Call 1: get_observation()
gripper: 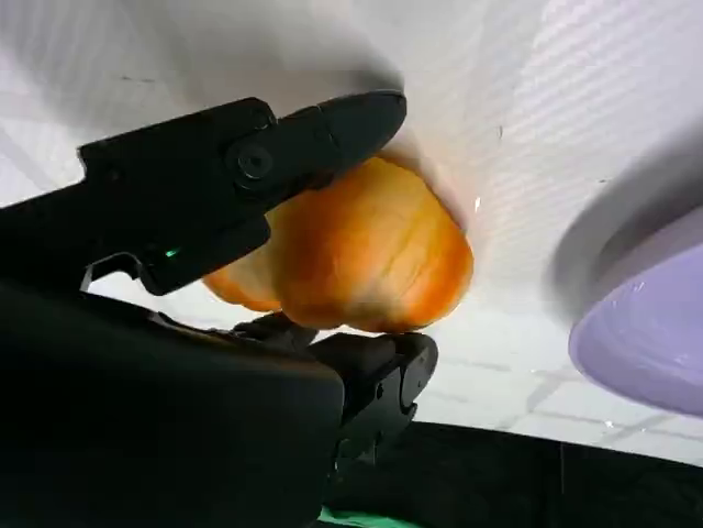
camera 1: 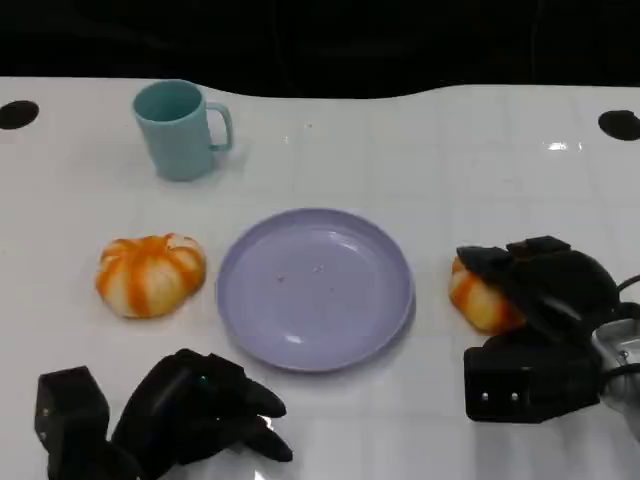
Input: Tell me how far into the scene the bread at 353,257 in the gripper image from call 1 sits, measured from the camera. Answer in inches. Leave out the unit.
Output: 4.5
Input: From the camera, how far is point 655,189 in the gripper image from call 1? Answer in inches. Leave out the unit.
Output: 5.0
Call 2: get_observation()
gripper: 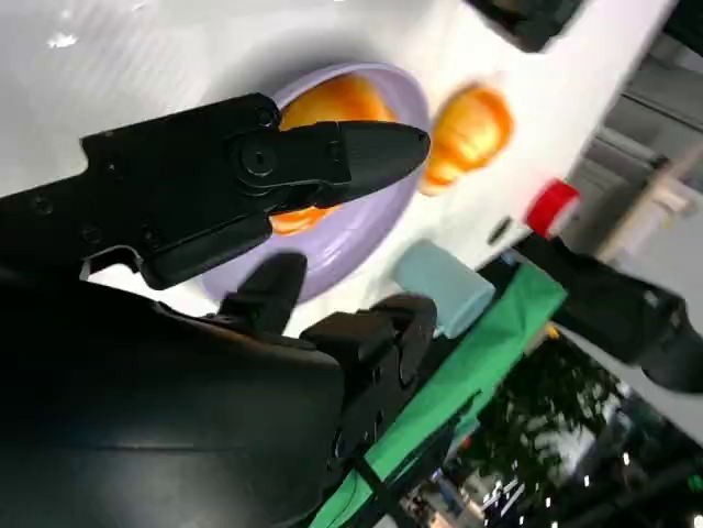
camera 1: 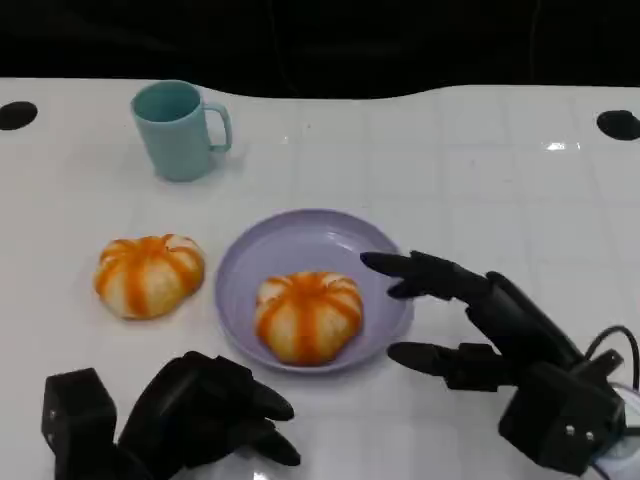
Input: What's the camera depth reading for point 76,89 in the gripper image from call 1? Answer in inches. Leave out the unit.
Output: 5.4
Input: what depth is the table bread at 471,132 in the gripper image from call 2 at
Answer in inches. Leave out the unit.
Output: 14.1
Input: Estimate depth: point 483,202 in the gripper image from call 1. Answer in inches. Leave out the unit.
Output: 5.8
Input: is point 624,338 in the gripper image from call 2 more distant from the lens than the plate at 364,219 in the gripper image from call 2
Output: yes
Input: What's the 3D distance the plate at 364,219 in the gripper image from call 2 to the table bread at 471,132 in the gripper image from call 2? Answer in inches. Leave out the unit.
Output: 4.5
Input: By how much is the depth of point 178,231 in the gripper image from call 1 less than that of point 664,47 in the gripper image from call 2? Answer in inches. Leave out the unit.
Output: 73.8
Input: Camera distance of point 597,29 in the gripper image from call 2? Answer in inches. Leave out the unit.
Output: 18.4
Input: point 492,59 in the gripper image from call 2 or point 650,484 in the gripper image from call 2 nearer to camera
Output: point 492,59 in the gripper image from call 2
